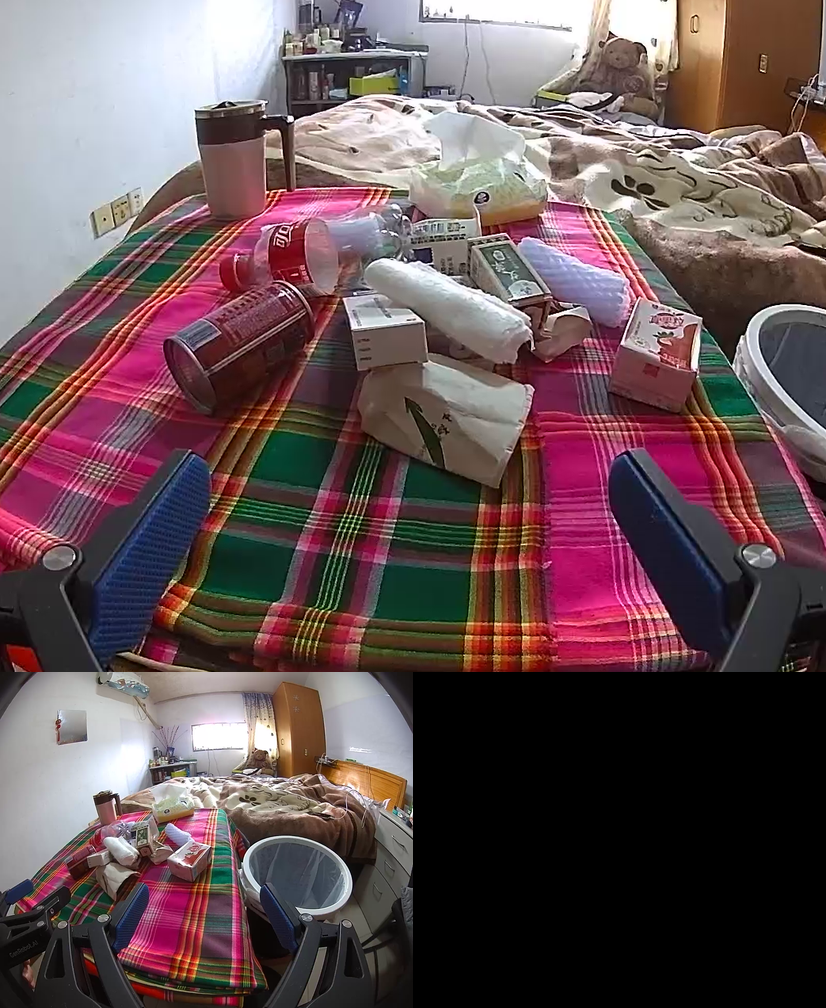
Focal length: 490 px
3D distance between the cola bottle at (x=279, y=252) and the tissue pack at (x=481, y=184): 0.243 m
the plaid cloth at (x=338, y=510) depth estimate: 0.212 m
shallower of the crumpled paper bag at (x=446, y=416) and the tissue pack at (x=481, y=184): The crumpled paper bag
